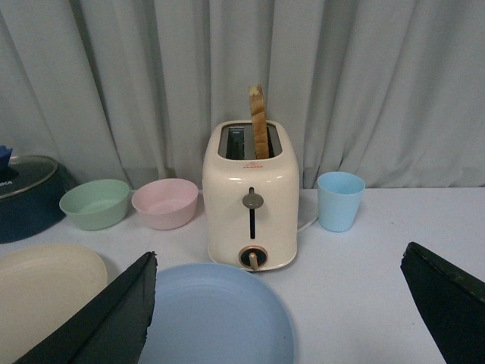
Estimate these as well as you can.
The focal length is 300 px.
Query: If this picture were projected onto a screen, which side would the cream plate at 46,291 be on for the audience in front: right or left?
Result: Left
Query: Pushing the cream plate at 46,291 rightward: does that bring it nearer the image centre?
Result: Yes
